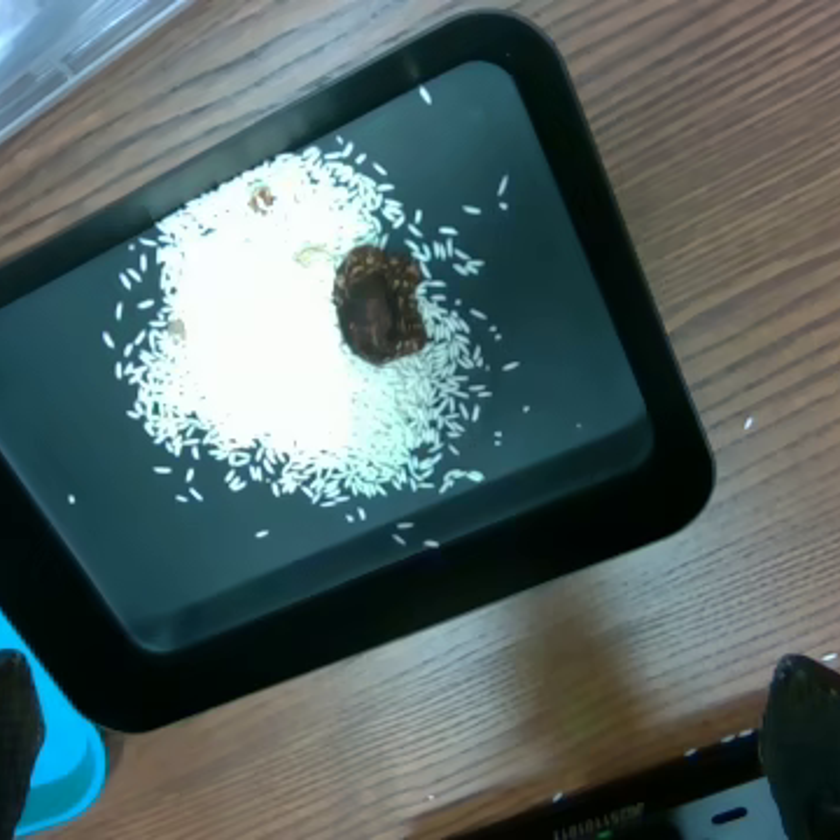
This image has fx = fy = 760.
Q: how much further forward from the gripper tips to the black tray at (x=173, y=614)
A: about 20.2cm
Q: Is the tool tip left of the black tray at (x=173, y=614)?
A: no
